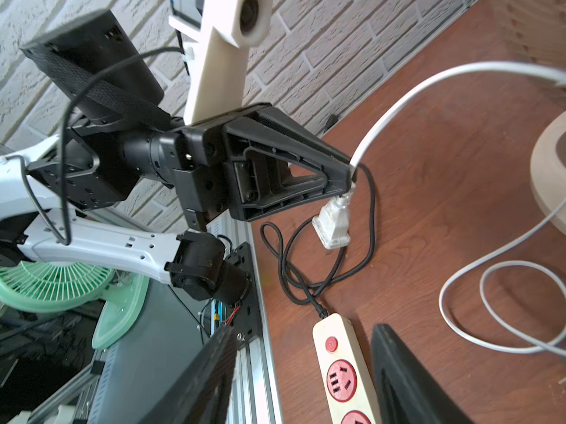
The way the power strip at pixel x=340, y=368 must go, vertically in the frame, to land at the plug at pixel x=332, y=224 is up.
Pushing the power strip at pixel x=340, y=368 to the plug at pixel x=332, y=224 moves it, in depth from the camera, closer
